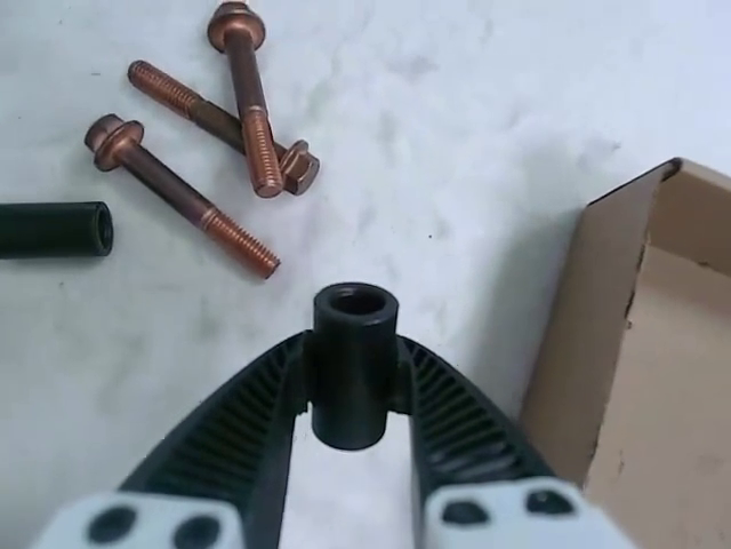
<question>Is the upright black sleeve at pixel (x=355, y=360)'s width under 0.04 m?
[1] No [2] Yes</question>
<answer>[2] Yes</answer>
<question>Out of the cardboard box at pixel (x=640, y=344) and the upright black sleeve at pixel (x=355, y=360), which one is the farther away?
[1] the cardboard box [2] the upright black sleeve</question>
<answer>[1] the cardboard box</answer>
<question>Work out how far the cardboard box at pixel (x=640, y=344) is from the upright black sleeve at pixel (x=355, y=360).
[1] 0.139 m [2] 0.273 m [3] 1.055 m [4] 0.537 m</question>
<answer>[1] 0.139 m</answer>
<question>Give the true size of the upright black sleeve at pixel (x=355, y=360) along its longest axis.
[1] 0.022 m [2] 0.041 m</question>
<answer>[2] 0.041 m</answer>
